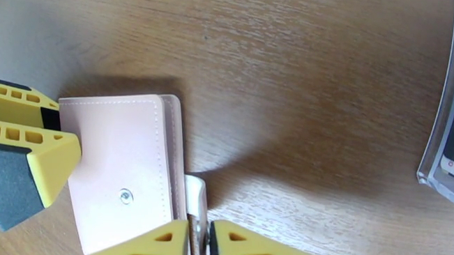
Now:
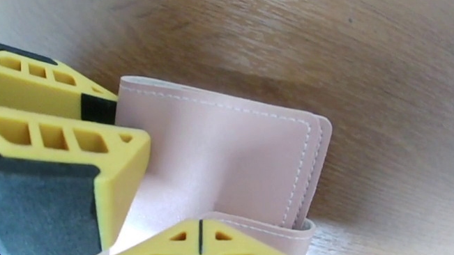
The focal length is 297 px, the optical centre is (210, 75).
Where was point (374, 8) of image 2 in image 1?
[226, 25]
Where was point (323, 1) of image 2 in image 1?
[185, 28]
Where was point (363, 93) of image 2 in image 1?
[221, 94]
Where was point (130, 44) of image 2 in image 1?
[78, 72]
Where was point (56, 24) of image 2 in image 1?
[38, 61]
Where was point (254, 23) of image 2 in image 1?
[143, 50]
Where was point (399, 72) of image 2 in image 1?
[252, 73]
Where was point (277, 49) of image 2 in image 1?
[157, 66]
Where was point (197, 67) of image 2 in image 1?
[113, 83]
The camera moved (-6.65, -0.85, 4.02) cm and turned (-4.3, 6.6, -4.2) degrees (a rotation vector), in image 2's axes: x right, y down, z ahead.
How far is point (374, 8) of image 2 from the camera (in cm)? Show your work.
Match in image 1: (226, 25)
Lens distortion: too large to triangulate
Depth ≈ 9.3 cm
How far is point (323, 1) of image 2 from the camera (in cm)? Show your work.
Match in image 1: (185, 28)
Lens distortion: too large to triangulate
Depth ≈ 9.8 cm
